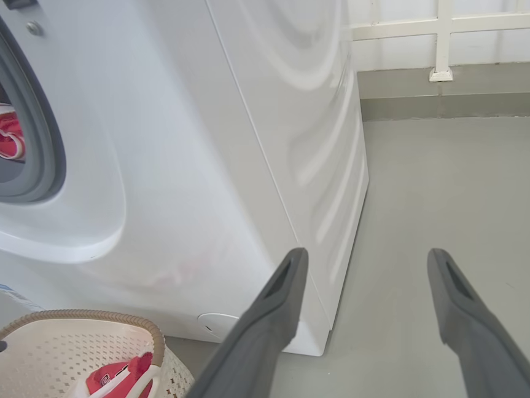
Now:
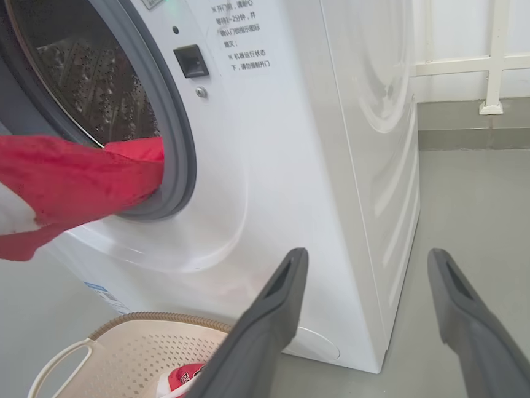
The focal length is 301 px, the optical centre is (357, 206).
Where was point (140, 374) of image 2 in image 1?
[59, 379]
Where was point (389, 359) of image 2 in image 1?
[333, 340]
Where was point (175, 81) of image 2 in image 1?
[1, 15]
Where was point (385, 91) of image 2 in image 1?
[303, 39]
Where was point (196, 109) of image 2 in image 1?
[34, 51]
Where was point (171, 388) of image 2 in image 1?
[90, 391]
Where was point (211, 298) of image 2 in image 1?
[122, 291]
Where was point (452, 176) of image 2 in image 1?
[403, 146]
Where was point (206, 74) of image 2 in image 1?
[33, 3]
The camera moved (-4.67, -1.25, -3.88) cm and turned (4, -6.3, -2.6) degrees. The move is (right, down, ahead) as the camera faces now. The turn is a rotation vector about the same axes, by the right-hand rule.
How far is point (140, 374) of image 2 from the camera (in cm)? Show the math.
Match in image 1: (59, 379)
Lens distortion: too large to triangulate
Depth ≈ 49.1 cm
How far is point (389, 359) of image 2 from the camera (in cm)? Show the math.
Match in image 1: (333, 340)
Lens distortion: small
With the camera's turn undone = (333, 340) rotated by (-4, 6.3, 2.6) degrees = (359, 365)
Parallax in x = 359 - 389 = -30 px
Pixels from centre = 359 - 357 = 2 px
Depth = (focal length × move right - pixels from centre × move ahead) / parallax = (301 × (-4.67) - 2 × (-3.88)) / (-30) = (-1405.67 - (-7.76)) / (-30) = -1397.91 / (-30) = 46.6 cm
